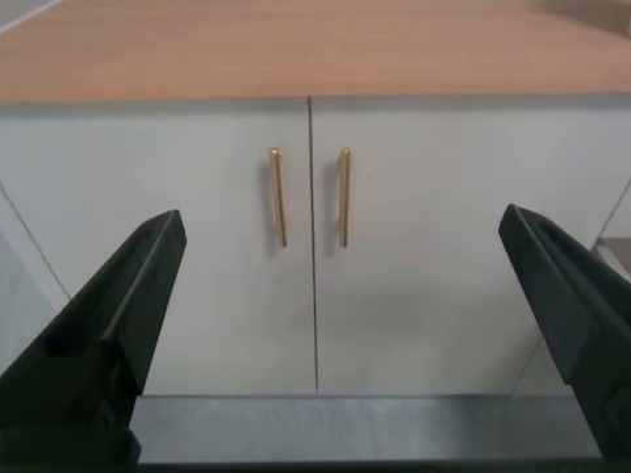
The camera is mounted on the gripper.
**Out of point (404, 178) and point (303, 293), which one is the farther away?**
point (303, 293)

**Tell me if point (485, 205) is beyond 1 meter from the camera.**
no

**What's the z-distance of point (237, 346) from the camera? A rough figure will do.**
0.73 meters

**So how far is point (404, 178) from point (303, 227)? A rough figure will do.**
0.14 meters

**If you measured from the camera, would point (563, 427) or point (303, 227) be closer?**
point (303, 227)

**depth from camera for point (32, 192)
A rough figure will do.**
0.50 meters

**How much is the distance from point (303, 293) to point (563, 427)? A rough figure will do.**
0.69 meters

